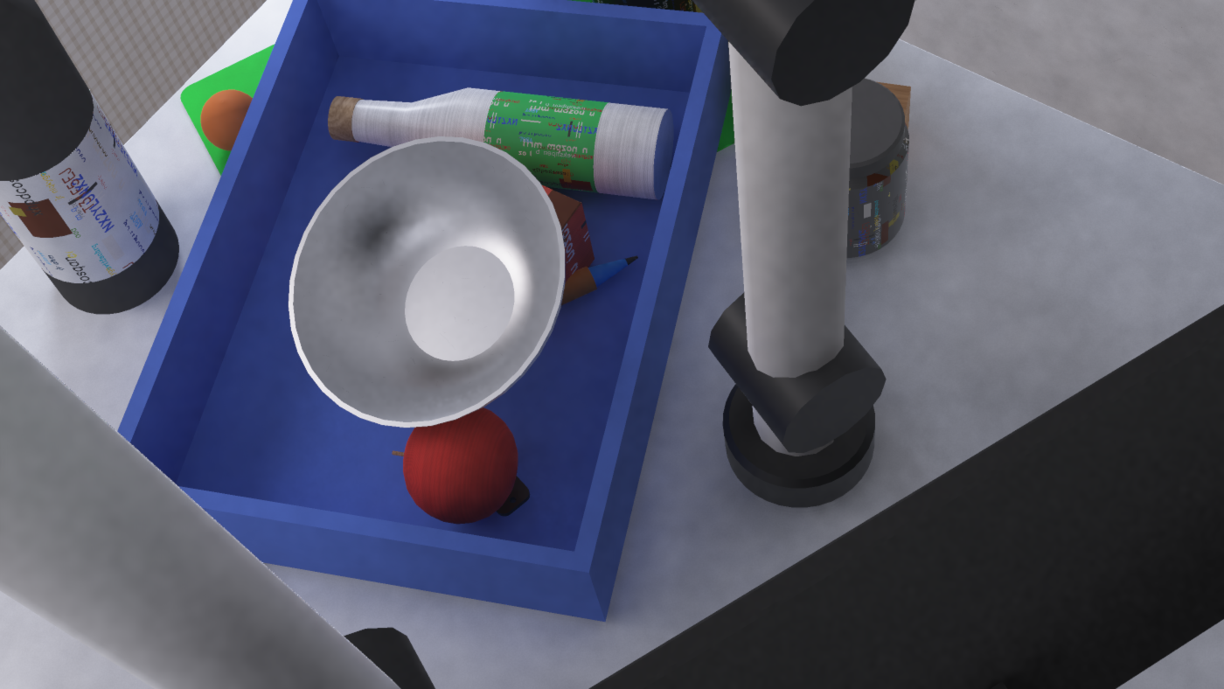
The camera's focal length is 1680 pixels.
Depth reading at the bowl at (427,281)? (in centimeters) 103.4 centimetres
what depth is the point at (1136,156) at
(in centimeters) 110.4 centimetres
please estimate depth for the bottle at (530,135)
(in centimeters) 109.4 centimetres
What is the depth value of the point at (885,550)? (in centimeters) 47.2 centimetres
What is the distance between the camera and the point at (565,428)? (in centimeters) 104.6 centimetres
What's the camera depth reading for the ball at (225,117)? (in centimeters) 115.8 centimetres
